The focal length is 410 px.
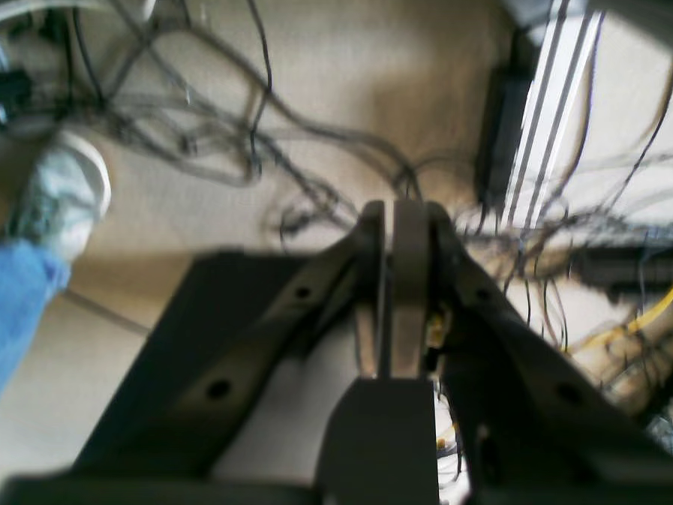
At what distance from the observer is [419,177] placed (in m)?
0.684

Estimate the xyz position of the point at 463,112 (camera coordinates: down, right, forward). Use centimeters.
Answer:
(-21.2, 19.2, 59.9)

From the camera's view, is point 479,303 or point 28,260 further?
point 28,260

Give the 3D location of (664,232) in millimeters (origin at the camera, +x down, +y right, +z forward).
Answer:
(-37, 605, 673)

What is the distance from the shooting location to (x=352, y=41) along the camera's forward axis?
1.875 ft

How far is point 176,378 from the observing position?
614 mm

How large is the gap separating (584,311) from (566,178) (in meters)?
0.341

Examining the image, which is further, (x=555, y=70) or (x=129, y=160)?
(x=129, y=160)

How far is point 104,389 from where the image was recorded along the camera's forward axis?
131.4 cm

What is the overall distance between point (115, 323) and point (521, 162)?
3.352ft

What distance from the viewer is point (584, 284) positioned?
73.5 cm

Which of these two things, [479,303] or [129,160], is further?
[129,160]

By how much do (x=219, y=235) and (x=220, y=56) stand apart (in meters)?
0.348

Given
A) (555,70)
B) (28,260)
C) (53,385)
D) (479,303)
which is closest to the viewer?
(479,303)

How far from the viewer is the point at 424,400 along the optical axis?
599 millimetres

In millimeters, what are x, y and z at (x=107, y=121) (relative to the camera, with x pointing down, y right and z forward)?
(-217, -373, 738)

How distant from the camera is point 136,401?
1.954ft

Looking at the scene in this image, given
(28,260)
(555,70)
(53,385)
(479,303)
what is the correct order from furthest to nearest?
(53,385)
(28,260)
(555,70)
(479,303)

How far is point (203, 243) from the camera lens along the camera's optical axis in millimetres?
881

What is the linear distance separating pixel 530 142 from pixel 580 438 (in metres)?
0.625

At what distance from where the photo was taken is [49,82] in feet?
2.329

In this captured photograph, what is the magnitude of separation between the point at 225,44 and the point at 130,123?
23.1cm

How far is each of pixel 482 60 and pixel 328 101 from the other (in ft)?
0.761
